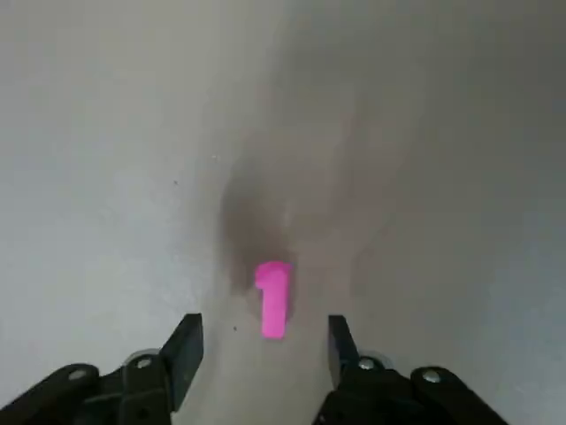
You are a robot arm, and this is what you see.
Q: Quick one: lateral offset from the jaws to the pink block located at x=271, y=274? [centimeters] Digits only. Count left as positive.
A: -0.2
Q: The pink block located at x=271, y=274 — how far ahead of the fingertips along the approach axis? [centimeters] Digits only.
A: 1.6
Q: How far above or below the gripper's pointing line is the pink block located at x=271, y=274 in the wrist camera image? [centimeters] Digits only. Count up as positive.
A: +2.1
